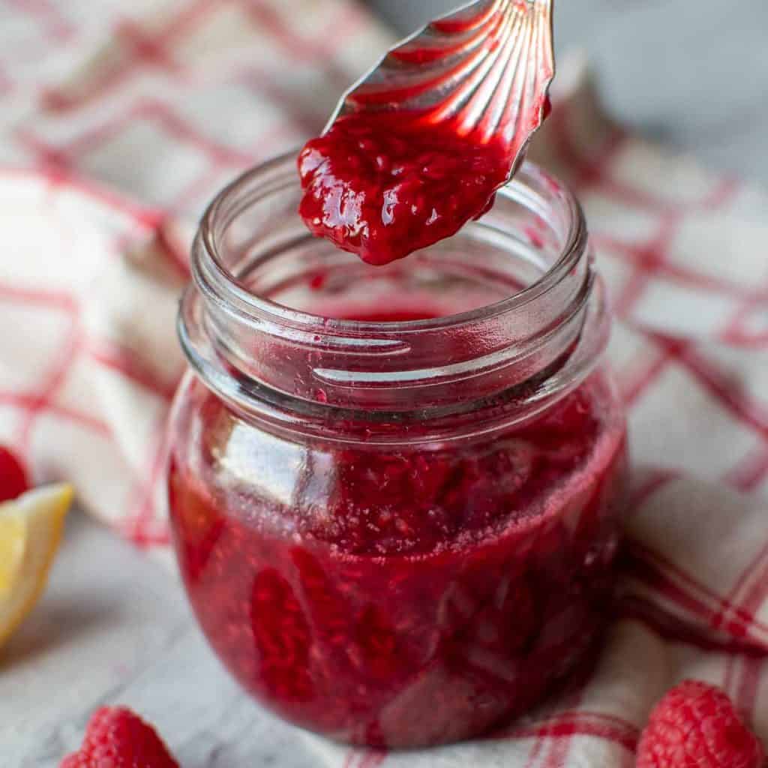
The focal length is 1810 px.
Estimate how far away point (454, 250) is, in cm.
38.2
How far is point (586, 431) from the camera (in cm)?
33.3
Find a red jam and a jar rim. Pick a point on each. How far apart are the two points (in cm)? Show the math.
Red jam: pixel (399, 566), depth ≈ 31.4 cm
Jar rim: pixel (393, 352), depth ≈ 30.5 cm
Gap in the image plane ≈ 3.7 cm
Depth gap = 31.4 - 30.5 = 0.9 cm
Distance = √(gap in the image plane² + depth gap²) = √(3.7² + 0.9²) = 3.8 cm
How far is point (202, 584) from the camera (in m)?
0.341
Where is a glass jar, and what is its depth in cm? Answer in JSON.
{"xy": [398, 465], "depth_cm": 31.5}
